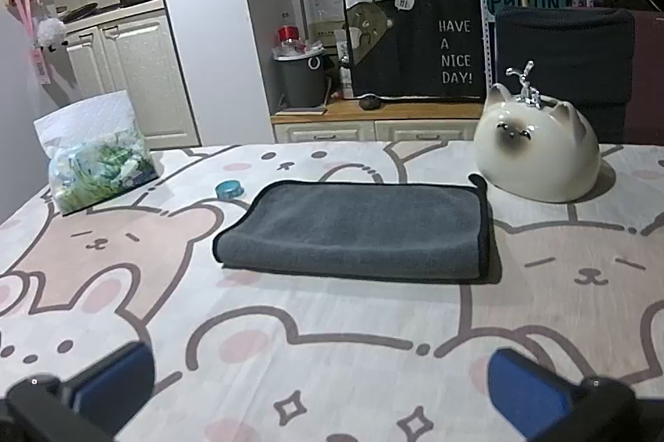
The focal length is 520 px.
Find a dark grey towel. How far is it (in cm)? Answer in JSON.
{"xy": [417, 231], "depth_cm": 57.1}
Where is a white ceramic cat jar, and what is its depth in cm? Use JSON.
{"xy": [537, 149], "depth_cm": 57.5}
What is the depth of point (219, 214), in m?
0.698
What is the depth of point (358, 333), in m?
0.469
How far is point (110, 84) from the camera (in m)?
2.652
